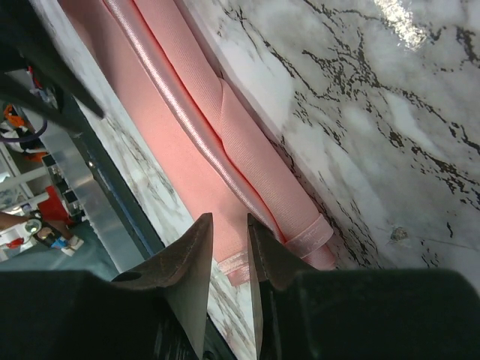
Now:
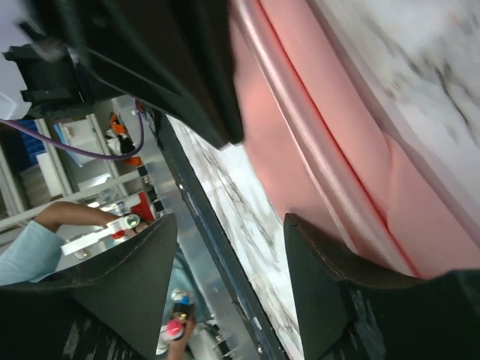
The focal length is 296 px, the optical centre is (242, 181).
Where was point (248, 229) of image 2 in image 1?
[153, 186]
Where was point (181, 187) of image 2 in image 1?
[90, 164]
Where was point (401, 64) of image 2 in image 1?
[220, 10]
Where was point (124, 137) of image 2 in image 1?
[25, 130]
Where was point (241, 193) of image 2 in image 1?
[143, 150]
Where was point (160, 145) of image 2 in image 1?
[66, 124]
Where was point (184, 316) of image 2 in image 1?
hidden
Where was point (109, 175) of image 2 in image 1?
[9, 175]
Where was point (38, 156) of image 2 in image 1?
out of view
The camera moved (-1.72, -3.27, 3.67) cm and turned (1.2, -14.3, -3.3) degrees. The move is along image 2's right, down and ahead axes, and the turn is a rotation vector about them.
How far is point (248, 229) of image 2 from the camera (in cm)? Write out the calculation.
In image 1: (153, 186)
Lens distortion: small
With the camera's turn undone = (153, 186) rotated by (-1.2, 14.3, 3.3) degrees = (229, 189)
Disparity in y = 189 - 229 = -40 px
Pixels from centre = 189 - 181 = 8 px
Depth = (focal length · move down - pixels from centre · move ahead) / disparity = (296 · (-3.27) - 8 · 3.67) / (-40) = (-967.92 - 29.36) / (-40) = -997.28 / (-40) = 24.9 cm
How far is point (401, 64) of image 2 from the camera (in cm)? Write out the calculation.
In image 1: (220, 10)
Lens distortion: small
With the camera's turn undone = (220, 10) rotated by (-1.2, 14.3, 3.3) degrees = (304, 17)
Disparity in x = 304 - 401 = -97 px
Pixels from centre = 304 - 242 = 62 px
Depth = (focal length · move right - pixels from centre · move ahead) / disparity = (296 · (-1.72) - 62 · 3.67) / (-97) = (-509.12 - 227.54) / (-97) = -736.66 / (-97) = 7.6 cm
